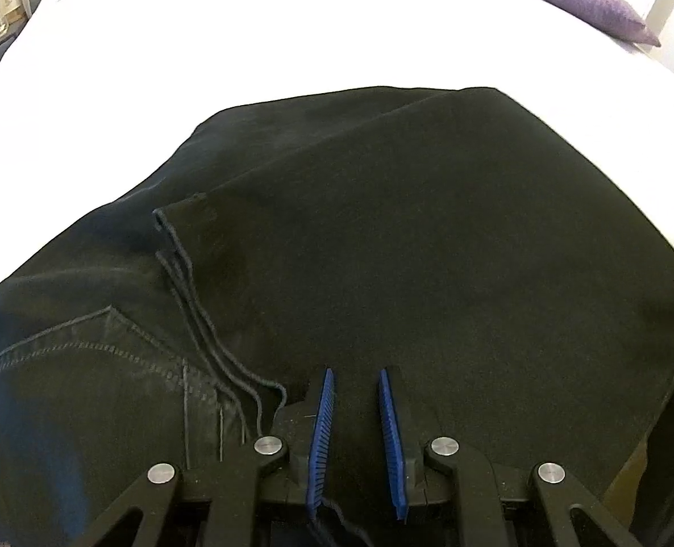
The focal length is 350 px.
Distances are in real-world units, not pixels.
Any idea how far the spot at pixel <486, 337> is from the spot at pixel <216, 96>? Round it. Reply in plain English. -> ~27 cm
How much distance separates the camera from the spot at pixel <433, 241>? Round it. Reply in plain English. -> About 17 cm.
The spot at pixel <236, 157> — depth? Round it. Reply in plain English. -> Approximately 21 cm.
